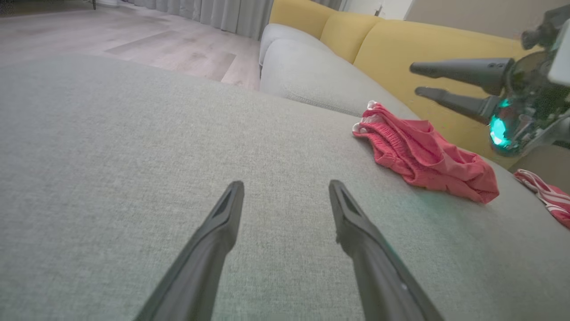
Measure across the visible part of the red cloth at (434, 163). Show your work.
True span ≈ 20.8 cm
Endpoints: (362, 116), (491, 200)
Span in the image = √((491 − 362)² + (200 − 116)²) = 154 px
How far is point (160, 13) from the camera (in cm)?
275.5
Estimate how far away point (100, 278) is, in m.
0.117
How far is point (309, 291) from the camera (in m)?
0.146
